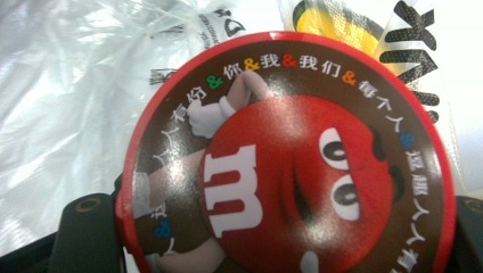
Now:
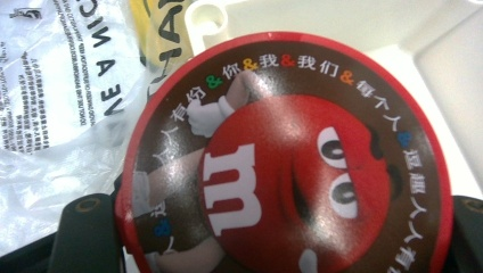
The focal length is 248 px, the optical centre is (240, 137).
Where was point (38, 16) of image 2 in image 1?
hidden
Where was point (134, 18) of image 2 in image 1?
hidden
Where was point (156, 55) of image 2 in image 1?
hidden
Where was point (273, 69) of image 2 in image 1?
moved
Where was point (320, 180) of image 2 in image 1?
moved
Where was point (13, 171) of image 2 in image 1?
out of view
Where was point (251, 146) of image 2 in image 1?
moved
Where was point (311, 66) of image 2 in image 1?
moved
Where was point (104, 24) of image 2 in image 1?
hidden
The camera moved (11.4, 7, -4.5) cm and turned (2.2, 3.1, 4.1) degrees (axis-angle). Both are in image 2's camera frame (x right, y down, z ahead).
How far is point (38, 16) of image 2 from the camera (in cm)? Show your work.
In image 1: hidden, so can't triangulate
Depth by eye ≈ 19.0 cm
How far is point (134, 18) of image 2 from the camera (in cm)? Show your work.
In image 1: hidden, so can't triangulate
Depth by eye ≈ 19.1 cm
